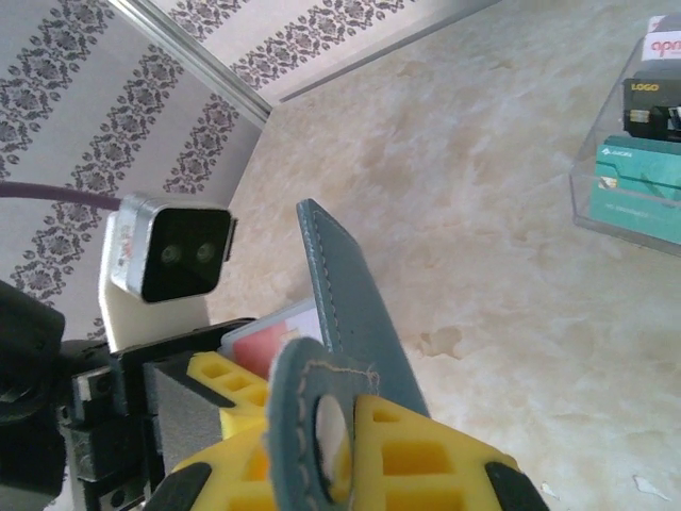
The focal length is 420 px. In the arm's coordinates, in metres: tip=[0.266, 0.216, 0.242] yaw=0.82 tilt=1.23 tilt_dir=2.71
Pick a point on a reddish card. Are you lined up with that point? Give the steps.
Reddish card: pixel (266, 341)
Spot straight below the gripper: (618, 509)
Error right in the picture ≈ -0.062 m
Error up in the picture ≈ 0.049 m
Picture right, in the arm's axes = (cos(yaw), sin(yaw)) = (cos(0.82), sin(0.82)) = (0.682, 0.731)
Picture up, in the arm's axes = (-sin(yaw), cos(yaw)) = (-0.731, 0.682)
Move = error right × picture right + error up × picture up = -0.062 × (0.682, 0.731) + 0.049 × (-0.731, 0.682) = (-0.078, -0.012) m
Goal = tip + move = (0.266, 0.216) + (-0.078, -0.012) = (0.188, 0.204) m
Length of the move = √((-0.078)² + (-0.012)²) = 0.079 m
Lined up (within 0.02 m)? 0.079 ≥ 0.02, so no
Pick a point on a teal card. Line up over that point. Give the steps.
Teal card: pixel (638, 197)
Spot straight below the gripper: (618, 509)
Error right in the picture ≈ 0.081 m
Error up in the picture ≈ 0.163 m
Picture right, in the arm's axes = (cos(yaw), sin(yaw)) = (cos(0.82), sin(0.82)) = (0.682, 0.731)
Picture up, in the arm's axes = (-sin(yaw), cos(yaw)) = (-0.731, 0.682)
Move = error right × picture right + error up × picture up = 0.081 × (0.682, 0.731) + 0.163 × (-0.731, 0.682) = (-0.064, 0.170) m
Goal = tip + move = (0.266, 0.216) + (-0.064, 0.170) = (0.202, 0.386) m
Length of the move = √((-0.064)² + 0.170²) = 0.182 m
Lined up before moving (within 0.02 m)? 0.182 ≥ 0.02, so no
